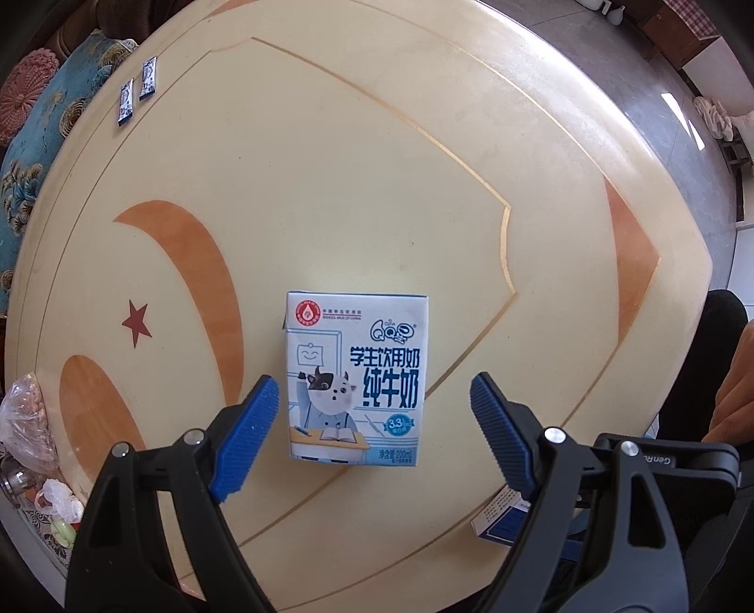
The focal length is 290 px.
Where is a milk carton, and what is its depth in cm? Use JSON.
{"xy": [357, 350], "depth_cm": 12.5}
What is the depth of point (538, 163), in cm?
16.7
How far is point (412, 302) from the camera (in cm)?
12.5
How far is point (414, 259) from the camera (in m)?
0.17
